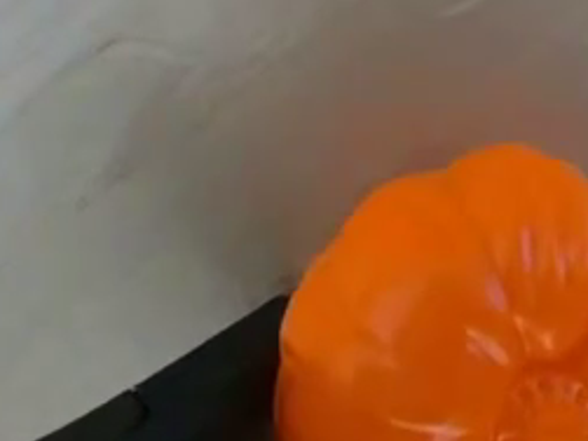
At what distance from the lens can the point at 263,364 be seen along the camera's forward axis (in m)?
0.086

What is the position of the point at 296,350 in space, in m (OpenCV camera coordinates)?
(0.001, 0.014, 0.081)

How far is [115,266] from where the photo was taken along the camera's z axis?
0.386 feet

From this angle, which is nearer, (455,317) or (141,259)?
(455,317)

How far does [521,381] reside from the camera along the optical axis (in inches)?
3.08

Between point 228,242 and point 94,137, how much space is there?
24 millimetres

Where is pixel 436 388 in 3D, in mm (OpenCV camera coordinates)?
(15, 17, 77)

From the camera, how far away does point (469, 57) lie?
100mm

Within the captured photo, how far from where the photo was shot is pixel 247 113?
4.20 inches

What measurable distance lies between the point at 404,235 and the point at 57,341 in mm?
67

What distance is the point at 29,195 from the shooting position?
0.115m

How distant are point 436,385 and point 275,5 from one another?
0.054 m

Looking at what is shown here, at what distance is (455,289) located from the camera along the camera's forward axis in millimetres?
76

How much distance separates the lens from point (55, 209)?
115 millimetres

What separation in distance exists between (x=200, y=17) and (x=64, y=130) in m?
0.025

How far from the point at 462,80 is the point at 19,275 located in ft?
0.235

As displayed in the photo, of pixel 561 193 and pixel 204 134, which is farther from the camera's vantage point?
pixel 204 134

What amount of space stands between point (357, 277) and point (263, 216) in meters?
0.033

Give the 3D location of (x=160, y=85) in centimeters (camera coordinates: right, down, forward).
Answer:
(-1.8, -1.9, 10.7)

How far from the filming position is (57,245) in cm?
11.8

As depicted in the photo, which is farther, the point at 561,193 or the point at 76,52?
the point at 76,52
